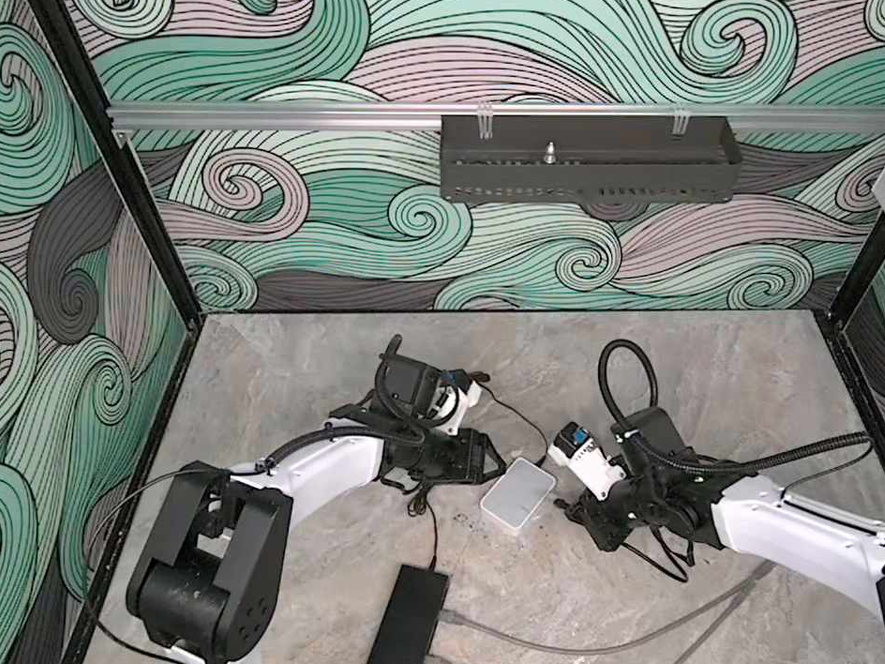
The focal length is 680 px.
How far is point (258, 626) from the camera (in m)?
0.519
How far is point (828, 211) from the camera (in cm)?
113.7
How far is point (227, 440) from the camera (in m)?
1.067
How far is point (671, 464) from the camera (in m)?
0.694
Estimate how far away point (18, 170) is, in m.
0.835
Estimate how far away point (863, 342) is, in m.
1.225
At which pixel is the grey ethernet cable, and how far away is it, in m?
(453, 617), 0.871 m
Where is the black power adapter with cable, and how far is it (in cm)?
(417, 505), 98.4 cm
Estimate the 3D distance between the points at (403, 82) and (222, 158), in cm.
31.2
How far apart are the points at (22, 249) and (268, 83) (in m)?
0.386
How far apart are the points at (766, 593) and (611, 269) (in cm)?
59.5
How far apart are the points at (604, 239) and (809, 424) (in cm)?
45.8
